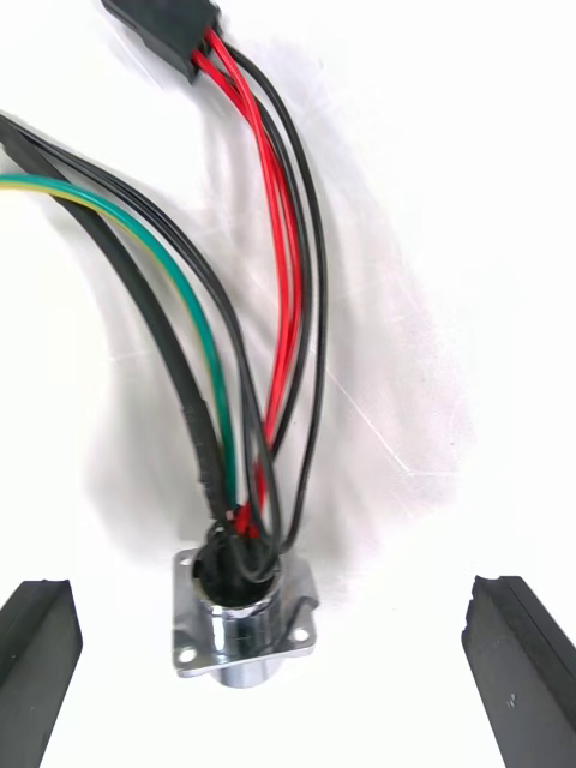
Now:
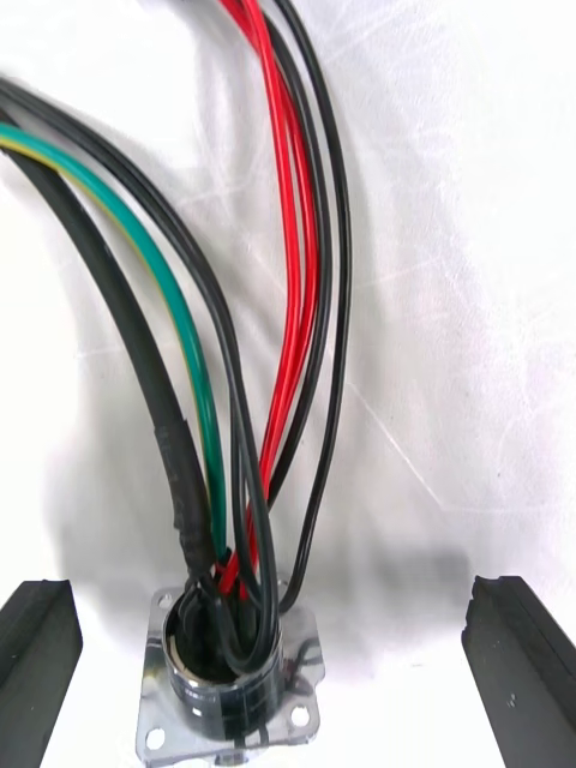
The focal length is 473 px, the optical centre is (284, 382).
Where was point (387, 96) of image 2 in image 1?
[349, 153]
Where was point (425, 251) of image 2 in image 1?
[384, 269]
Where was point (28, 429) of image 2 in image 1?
[70, 421]
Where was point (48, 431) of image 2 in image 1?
[87, 422]
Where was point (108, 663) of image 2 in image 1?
[137, 619]
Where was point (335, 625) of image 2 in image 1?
[326, 576]
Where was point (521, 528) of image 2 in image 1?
[472, 486]
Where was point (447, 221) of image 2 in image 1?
[399, 246]
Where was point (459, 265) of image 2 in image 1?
[410, 279]
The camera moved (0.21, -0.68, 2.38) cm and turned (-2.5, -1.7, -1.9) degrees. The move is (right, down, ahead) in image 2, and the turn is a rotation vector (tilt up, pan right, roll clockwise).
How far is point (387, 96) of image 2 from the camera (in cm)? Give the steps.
Same point in image 1: (349, 153)
Lens distortion: small
Without the rotation = (349, 153) rotated by (2.5, 1.7, 1.9) degrees = (373, 128)
Parallax in y = 128 - 96 = 32 px
Pixels from centre = 128 - 382 = -254 px
Depth = (focal length * move down - pixels from centre * move ahead) / parallax = (473 * (-0.68) - (-254) * 2.38) / 32 = (-321.64 - (-604.52)) / 32 = 282.88 / 32 = 8.8 cm
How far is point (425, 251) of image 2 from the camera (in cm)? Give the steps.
Same point in image 1: (384, 269)
Lens distortion: small
Without the rotation = (384, 269) rotated by (2.5, 1.7, 1.9) degrees = (404, 250)
Parallax in x = 404 - 425 = -21 px
Pixels from centre = 404 - 284 = 120 px
Depth = (focal length * move right - pixels from centre * move ahead) / parallax = (473 * 0.21 - 120 * 2.38) / (-21) = (99.33 - 285.6) / (-21) = -186.27 / (-21) = 8.9 cm
